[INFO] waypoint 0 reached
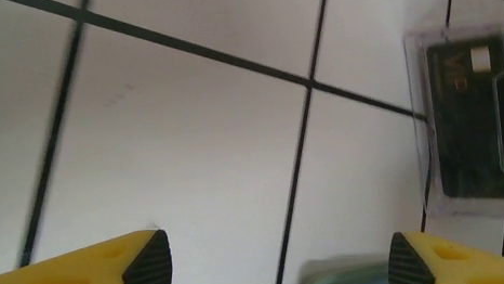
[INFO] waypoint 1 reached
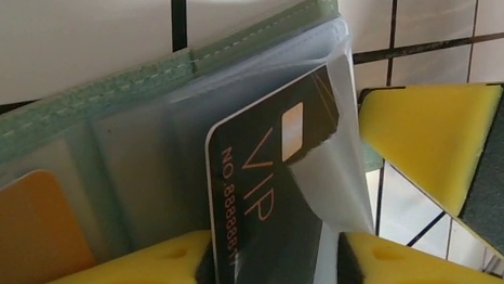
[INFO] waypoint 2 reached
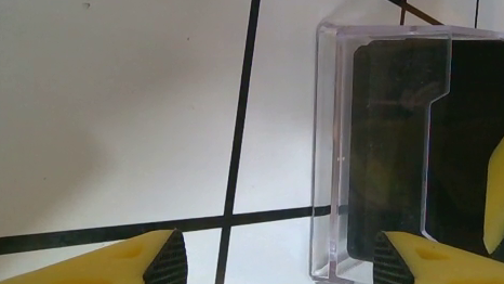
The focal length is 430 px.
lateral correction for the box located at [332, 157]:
right
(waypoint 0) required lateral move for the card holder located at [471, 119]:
right
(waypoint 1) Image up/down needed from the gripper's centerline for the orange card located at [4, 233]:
up
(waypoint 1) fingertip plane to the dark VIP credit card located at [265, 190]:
0.8 cm
